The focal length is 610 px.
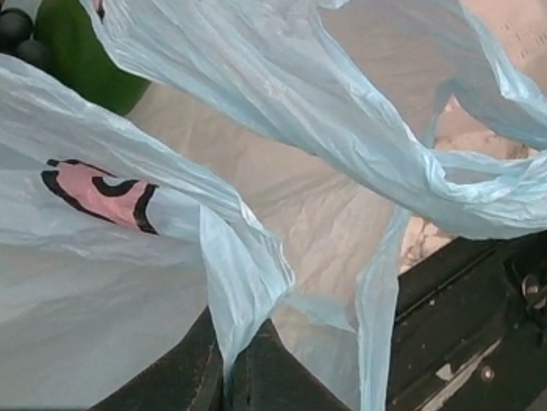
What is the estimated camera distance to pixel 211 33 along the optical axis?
0.543 feet

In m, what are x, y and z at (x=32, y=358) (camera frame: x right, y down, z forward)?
(-0.127, 0.080, 0.314)

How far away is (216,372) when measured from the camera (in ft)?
0.312

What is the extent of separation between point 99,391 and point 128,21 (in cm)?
22.1

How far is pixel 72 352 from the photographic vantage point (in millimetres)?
319

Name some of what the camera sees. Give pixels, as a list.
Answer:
- green fruit (91, 52)

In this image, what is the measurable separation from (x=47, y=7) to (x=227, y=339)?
0.295 meters

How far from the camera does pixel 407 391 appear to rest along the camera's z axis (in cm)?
44.8

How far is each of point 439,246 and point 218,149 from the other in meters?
0.206

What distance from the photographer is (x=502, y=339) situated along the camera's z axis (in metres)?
0.512

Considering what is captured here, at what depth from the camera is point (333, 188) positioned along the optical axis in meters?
0.452

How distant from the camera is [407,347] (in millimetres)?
460

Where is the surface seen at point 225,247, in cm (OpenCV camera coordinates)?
(-0.9, 0.8, 11.9)

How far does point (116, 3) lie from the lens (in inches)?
6.61

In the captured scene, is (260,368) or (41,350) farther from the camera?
(41,350)
